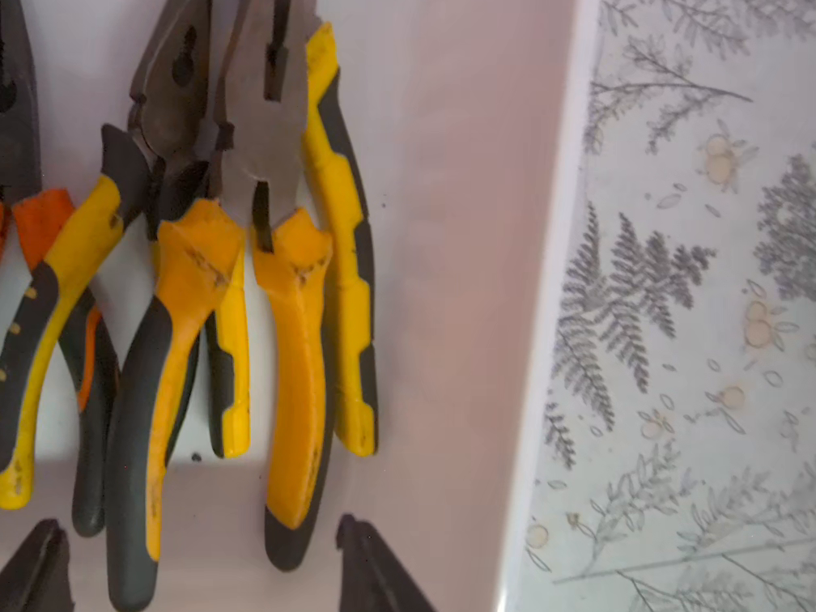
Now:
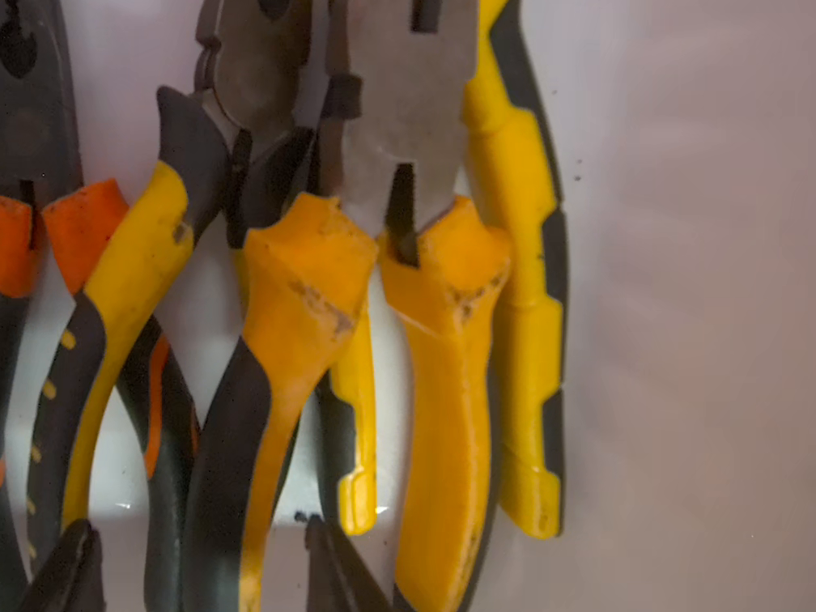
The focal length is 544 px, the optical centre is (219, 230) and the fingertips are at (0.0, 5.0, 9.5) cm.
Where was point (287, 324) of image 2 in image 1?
[184, 278]
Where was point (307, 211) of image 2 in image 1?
[199, 207]
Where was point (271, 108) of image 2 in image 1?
[179, 144]
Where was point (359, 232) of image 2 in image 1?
[231, 222]
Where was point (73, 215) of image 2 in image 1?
[35, 210]
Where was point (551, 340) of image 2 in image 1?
[363, 309]
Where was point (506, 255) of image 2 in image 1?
[329, 246]
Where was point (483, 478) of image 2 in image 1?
[321, 406]
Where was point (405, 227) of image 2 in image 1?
[264, 225]
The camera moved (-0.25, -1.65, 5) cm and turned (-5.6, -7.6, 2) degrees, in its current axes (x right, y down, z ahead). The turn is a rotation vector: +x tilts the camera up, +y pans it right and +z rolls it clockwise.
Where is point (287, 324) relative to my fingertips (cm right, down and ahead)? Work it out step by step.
Match in image 1: (184, 278)
Lens distortion: small
With the camera's turn undone = (184, 278) rotated by (5.6, 7.6, -2) degrees = (257, 225)
Disparity in y = 225 - 324 = -99 px
Pixels from centre = 225 - 230 = -5 px
Depth = (focal length * move down - pixels from centre * move ahead) / disparity = (544 * (-1.65) - (-5) * 5) / (-99) = (-897.6 - (-25)) / (-99) = -872.6 / (-99) = 8.8 cm
Right of the camera = (x - centre x) * depth / focal length = (287 - 219) * 8.8 / 544 = 1.1 cm
Down from the camera = (y - centre y) * depth / focal length = (324 - 230) * 8.8 / 544 = 1.5 cm
From the fingertips = (right, down, depth) - fingertips = (1.1, 1.5, 8.8) - (0.0, 5.0, 9.5) = (1.1, -3.5, -0.7) cm
Is that point where the fingertips would close? no
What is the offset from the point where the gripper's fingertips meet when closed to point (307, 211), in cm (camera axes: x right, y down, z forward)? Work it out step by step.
Match in image 1: (199, 207)
Lens distortion: small
With the camera's turn undone = (199, 207) rotated by (5.6, 7.6, -2) degrees = (270, 153)
Disparity in y = 153 - 211 = -58 px
Pixels from centre = 153 - 230 = -77 px
Depth = (focal length * move down - pixels from centre * move ahead) / disparity = (544 * (-1.65) - (-77) * 5) / (-58) = (-897.6 - (-385)) / (-58) = -512.6 / (-58) = 8.8 cm
Right of the camera = (x - centre x) * depth / focal length = (307 - 219) * 8.8 / 544 = 1.4 cm
Down from the camera = (y - centre y) * depth / focal length = (211 - 230) * 8.8 / 544 = -0.3 cm
From the fingertips = (right, down, depth) - fingertips = (1.4, -0.3, 8.8) - (0.0, 5.0, 9.5) = (1.4, -5.3, -0.7) cm
Is that point where the fingertips would close? no
